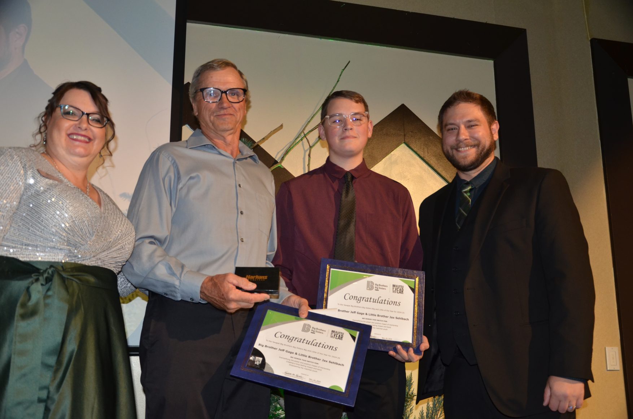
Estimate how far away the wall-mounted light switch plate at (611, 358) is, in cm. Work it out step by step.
Edge pixels: (611, 346), (613, 371)
Actual size ≈ 15.7 cm
Size in the image = √((613 − 611)² + (371 − 346)²) = 25 px
Focal length ≈ 520 px
Distance = focal length × actual size ÷ size in the image = 520 × 15.7 ÷ 25 = 326.6 cm
